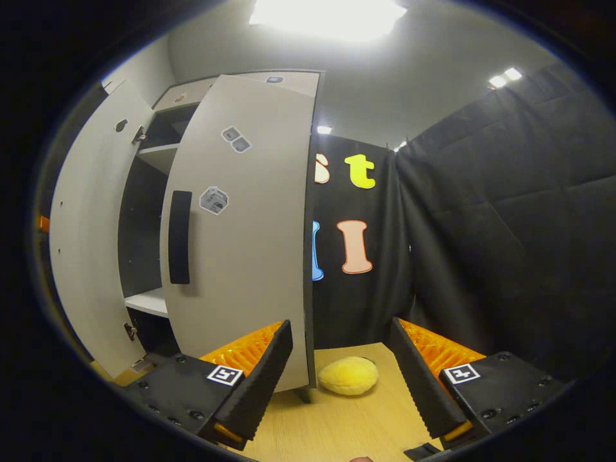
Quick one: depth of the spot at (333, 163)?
roughly 1.144 meters

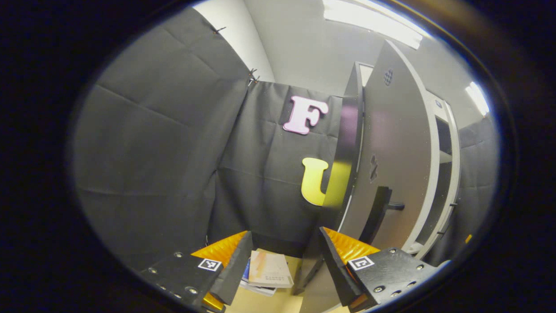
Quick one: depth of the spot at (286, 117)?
roughly 0.953 meters

